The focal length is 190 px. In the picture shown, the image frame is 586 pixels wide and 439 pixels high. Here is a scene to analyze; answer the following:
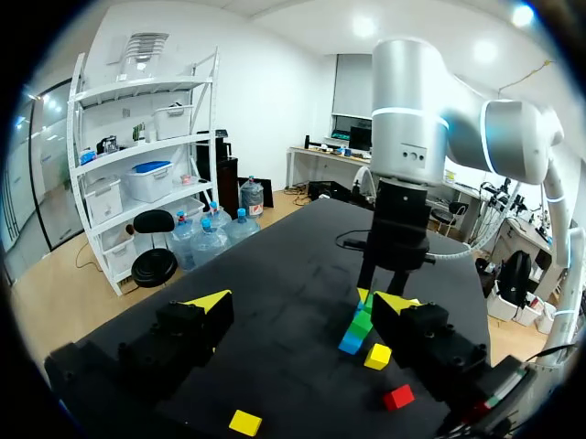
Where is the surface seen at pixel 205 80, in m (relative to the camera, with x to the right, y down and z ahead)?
(-0.716, -1.071, 1.004)

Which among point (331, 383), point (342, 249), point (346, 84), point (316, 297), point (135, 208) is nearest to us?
point (331, 383)

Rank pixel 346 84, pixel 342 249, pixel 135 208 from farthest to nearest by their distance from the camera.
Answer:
pixel 346 84
pixel 135 208
pixel 342 249

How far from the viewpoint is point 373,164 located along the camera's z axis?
20.5 centimetres

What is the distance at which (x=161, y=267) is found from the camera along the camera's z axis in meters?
0.83

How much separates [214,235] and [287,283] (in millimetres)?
905

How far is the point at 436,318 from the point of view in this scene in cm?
5.8

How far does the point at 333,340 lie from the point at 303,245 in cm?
27.8

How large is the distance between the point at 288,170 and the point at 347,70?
2013 millimetres

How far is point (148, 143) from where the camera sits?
3.065ft

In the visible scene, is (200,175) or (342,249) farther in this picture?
(200,175)

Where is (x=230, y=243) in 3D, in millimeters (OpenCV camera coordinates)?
(-465, 132, 1193)

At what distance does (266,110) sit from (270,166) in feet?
2.58

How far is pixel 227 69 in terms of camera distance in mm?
1464

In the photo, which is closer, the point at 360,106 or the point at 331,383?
the point at 331,383

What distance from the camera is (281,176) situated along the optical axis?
9.123ft

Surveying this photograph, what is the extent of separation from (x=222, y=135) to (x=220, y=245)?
1151 mm

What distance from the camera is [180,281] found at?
1.118 feet

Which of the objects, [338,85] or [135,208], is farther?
[338,85]

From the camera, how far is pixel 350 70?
7.693 feet

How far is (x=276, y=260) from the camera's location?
44.8cm

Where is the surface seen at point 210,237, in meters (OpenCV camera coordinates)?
(-0.570, 0.087, 1.106)

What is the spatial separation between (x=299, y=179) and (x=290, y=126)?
94.3 centimetres
